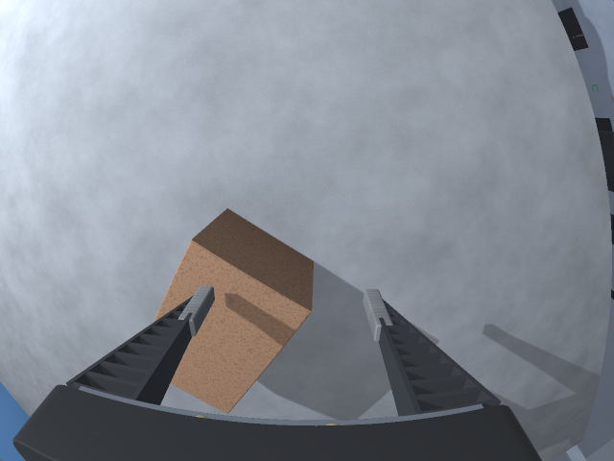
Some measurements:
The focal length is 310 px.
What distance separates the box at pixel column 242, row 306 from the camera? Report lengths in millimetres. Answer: 171 millimetres.
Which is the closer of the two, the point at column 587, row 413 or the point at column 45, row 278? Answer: The point at column 45, row 278.
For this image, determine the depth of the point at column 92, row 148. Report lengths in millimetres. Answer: 218 millimetres.
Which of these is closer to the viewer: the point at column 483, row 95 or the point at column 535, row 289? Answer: The point at column 483, row 95.
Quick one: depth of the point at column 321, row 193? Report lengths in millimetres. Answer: 225 millimetres.
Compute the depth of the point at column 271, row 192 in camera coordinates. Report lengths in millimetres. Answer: 226 millimetres.
